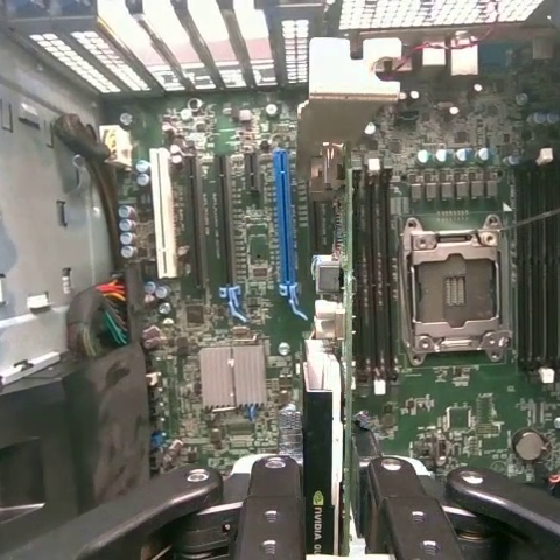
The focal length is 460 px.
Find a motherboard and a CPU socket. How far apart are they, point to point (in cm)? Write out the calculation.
Motherboard: at (456, 408), depth ≈ 32.8 cm
CPU socket: at (454, 285), depth ≈ 31.9 cm
Gap across the image ≈ 8.9 cm
Depth gap = 32.8 - 31.9 = 0.9 cm
Total distance = sqrt(gap across the image^2 + depth gap^2) = sqrt(8.9^2 + 0.9^2) = 8.9 cm
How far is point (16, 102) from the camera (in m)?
0.22
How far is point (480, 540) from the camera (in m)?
0.09
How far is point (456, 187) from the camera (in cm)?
31.1
